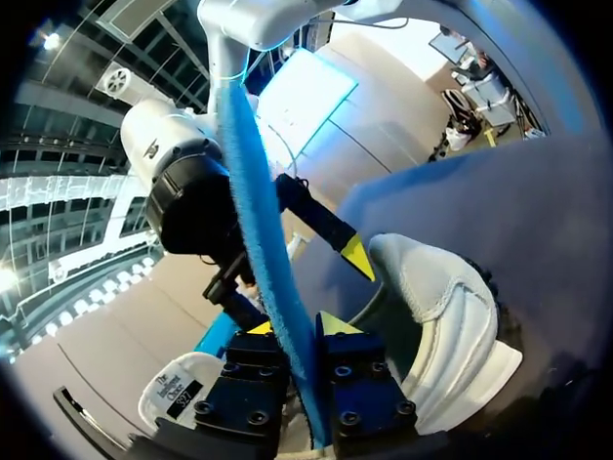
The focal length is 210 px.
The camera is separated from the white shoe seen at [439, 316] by 61 mm.
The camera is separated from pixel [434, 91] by 1902 mm.
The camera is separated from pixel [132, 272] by 3881 mm.
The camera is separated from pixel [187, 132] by 175 mm.
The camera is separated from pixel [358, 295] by 304 mm.
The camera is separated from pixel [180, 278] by 2182 mm.
